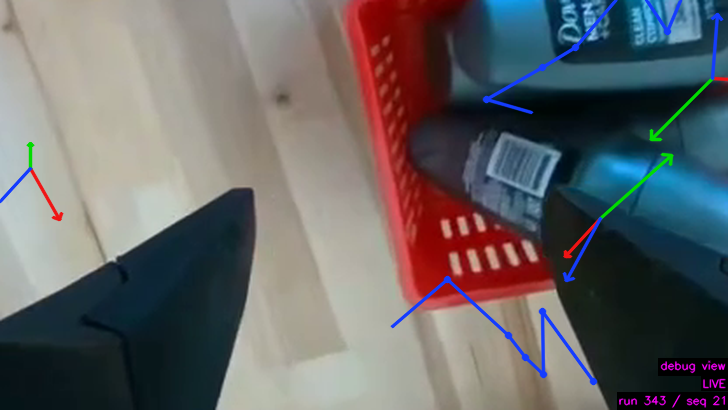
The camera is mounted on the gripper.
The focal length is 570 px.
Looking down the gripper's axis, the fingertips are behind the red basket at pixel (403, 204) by 8.3 cm.
